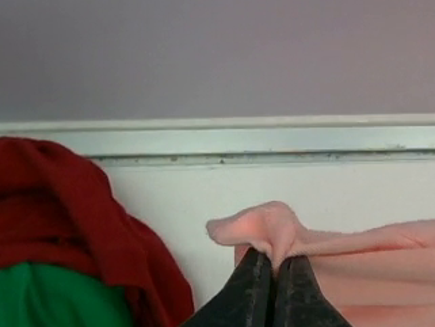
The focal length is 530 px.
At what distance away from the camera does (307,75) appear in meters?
0.362

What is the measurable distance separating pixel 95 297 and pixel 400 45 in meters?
0.235

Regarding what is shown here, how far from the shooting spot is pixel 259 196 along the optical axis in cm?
39.5

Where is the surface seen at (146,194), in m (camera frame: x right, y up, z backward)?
(-0.050, -0.024, -0.404)

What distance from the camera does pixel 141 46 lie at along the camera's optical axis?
13.26 inches

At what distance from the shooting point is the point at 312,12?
294 mm

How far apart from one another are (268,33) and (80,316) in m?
0.192

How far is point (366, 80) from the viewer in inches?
14.43

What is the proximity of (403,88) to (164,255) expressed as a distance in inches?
8.08

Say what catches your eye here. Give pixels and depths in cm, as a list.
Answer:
- bright green t-shirt (34, 306): 29.5 cm
- metal rail (407, 137): 41.0 cm

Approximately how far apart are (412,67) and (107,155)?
23.6 centimetres

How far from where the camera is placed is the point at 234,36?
0.320 meters

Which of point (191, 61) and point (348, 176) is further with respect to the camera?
point (348, 176)

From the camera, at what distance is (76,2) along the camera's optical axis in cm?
29.7

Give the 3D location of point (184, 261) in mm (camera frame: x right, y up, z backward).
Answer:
(-22, -70, -382)

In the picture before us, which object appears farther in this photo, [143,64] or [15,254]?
[143,64]

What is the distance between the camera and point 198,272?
37.8 cm

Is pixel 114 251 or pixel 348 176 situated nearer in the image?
pixel 114 251
